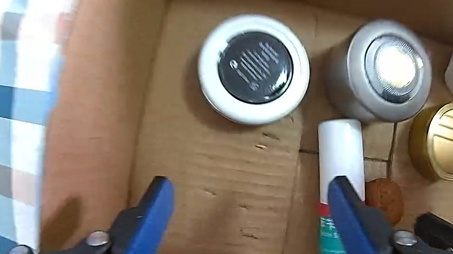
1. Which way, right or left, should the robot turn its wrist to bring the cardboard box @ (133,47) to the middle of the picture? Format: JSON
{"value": "left"}
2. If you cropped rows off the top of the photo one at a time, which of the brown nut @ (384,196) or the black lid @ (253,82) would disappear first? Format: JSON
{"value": "the black lid"}
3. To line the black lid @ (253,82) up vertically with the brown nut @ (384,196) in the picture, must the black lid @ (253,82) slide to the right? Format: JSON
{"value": "yes"}
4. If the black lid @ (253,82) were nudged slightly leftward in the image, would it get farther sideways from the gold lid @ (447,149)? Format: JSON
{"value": "yes"}
